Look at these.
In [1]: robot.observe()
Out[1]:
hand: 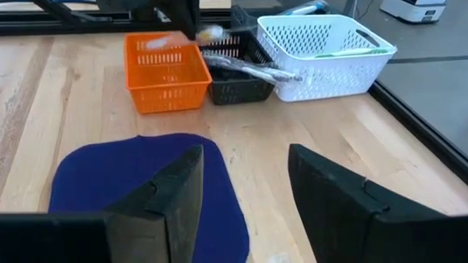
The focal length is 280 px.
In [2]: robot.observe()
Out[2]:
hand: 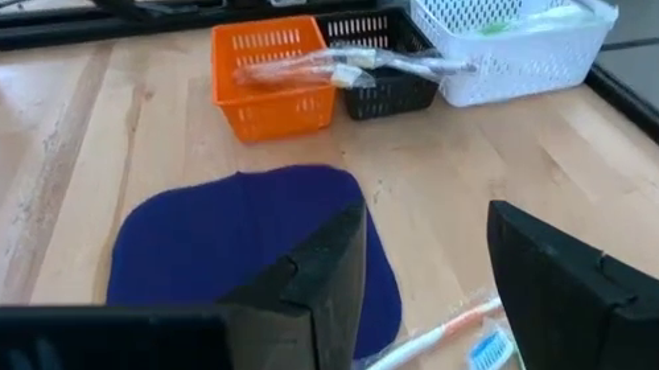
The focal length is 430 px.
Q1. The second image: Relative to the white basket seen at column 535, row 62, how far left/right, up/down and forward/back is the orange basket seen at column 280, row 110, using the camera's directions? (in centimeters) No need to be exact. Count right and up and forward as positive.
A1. (-25, -5, -5)

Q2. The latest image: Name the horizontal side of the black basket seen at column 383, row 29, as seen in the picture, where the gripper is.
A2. right

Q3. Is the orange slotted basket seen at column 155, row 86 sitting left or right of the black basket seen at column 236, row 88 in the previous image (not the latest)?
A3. left

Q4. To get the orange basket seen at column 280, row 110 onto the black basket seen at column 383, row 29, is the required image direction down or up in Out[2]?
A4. up

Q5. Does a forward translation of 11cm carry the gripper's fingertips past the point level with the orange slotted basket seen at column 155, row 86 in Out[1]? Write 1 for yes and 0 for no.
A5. 0

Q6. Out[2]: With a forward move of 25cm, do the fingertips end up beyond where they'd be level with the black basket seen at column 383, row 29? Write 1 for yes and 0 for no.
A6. 0

